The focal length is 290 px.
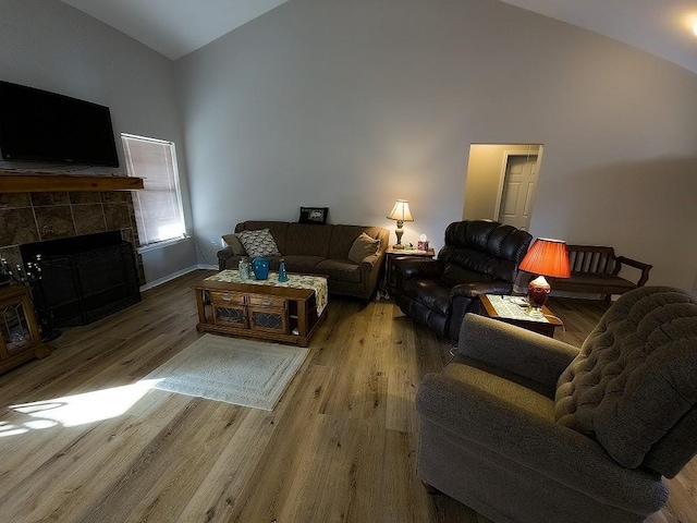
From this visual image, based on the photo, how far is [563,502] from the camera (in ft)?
3.36

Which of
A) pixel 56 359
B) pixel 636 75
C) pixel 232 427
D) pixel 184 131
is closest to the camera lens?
pixel 232 427

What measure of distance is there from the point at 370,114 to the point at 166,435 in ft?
12.9

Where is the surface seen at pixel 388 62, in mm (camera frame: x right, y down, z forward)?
(502, -2511, 3697)

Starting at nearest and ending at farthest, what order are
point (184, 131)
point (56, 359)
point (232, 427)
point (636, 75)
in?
point (232, 427), point (56, 359), point (636, 75), point (184, 131)

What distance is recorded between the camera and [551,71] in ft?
10.9

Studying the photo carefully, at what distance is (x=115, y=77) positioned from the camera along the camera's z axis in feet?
11.4

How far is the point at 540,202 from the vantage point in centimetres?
367

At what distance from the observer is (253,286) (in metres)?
2.80

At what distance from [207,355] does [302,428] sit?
117 cm

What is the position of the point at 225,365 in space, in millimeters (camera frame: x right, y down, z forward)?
(-985, 836, 2354)

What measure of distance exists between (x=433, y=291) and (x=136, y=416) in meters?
2.44

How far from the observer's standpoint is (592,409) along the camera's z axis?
103 cm

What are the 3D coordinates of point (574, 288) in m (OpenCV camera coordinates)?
(2.56, 0.30, 3.32)

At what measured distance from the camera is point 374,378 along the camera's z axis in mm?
2244

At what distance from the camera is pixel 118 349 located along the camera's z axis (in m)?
2.60

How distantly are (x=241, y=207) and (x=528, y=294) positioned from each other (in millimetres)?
4106

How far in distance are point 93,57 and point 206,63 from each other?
1.41m

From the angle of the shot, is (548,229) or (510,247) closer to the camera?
(510,247)

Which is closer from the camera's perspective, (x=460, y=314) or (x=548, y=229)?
(x=460, y=314)

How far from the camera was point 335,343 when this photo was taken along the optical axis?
8.97 feet

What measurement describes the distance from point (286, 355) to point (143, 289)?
2772 millimetres
